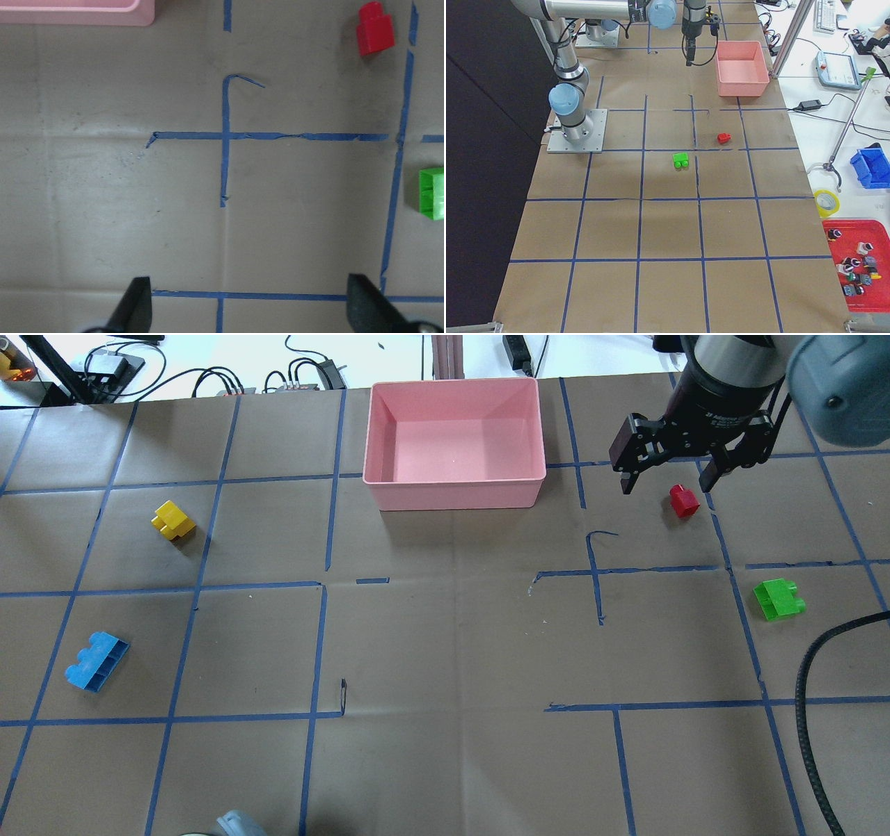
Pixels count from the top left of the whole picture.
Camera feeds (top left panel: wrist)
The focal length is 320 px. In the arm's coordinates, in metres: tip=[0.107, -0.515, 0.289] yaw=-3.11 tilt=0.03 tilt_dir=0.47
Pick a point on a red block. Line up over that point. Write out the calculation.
Red block: at (375, 28)
Going straight down, the gripper lands at: (237, 182)
Offset right in the image ≈ 0.165 m
Offset up in the image ≈ 0.189 m
Image right, in the arm's axes = (cos(yaw), sin(yaw)) = (cos(-3.11), sin(-3.11)) = (-1.000, -0.032)
Image up, in the arm's axes = (-sin(yaw), cos(yaw)) = (0.032, -1.000)
Move = offset right × image right + offset up × image up = 0.165 × (-1.000, -0.032) + 0.189 × (0.032, -1.000) = (-0.159, -0.194) m
Goal = tip + move = (0.107, -0.515) + (-0.159, -0.194) = (-0.052, -0.709) m
Length of the move = √((-0.159)² + (-0.194)²) = 0.251 m
Lined up before moving (within 0.02 m)? 0.251 ≥ 0.02, so no
